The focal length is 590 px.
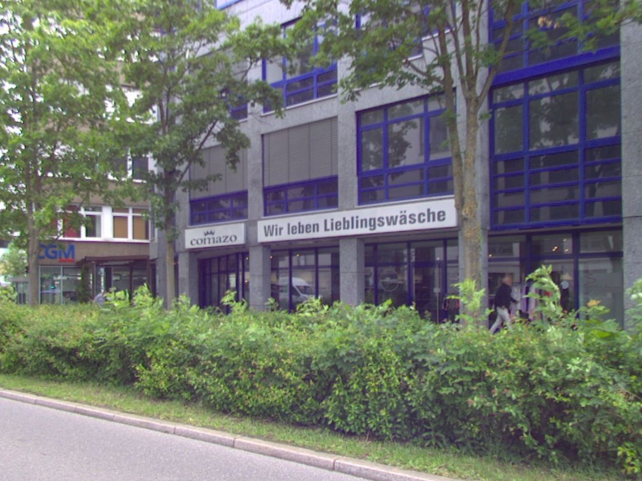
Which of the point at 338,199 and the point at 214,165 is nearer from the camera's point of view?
the point at 338,199

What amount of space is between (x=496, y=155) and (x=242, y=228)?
856 cm

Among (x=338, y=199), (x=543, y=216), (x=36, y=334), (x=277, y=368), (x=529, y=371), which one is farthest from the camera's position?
(x=338, y=199)

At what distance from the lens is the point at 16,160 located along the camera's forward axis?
24025mm

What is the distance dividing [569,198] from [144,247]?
23.8 meters

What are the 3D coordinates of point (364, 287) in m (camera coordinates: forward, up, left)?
(17.78, -1.36, -1.29)

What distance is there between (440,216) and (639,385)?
11.4 meters

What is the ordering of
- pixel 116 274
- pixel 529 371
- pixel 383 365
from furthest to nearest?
pixel 116 274 → pixel 383 365 → pixel 529 371

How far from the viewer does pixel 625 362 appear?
485cm

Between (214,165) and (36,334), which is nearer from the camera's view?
(36,334)

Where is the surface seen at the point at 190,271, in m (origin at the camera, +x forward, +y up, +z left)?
(22.02, -1.12, 5.00)

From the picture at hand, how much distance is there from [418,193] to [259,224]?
560 centimetres

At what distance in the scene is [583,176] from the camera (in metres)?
14.7

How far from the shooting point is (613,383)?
4.54 meters

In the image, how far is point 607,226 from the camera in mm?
16222

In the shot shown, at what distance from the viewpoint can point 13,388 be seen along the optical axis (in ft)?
29.6

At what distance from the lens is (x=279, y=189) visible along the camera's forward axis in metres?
19.6

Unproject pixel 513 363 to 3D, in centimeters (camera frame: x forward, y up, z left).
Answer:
(494, -99, -158)

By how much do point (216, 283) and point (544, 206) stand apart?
56.1ft

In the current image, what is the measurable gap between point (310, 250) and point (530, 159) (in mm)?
8871

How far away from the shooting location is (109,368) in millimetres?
8205

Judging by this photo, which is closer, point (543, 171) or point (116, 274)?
point (543, 171)

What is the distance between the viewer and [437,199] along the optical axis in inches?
635
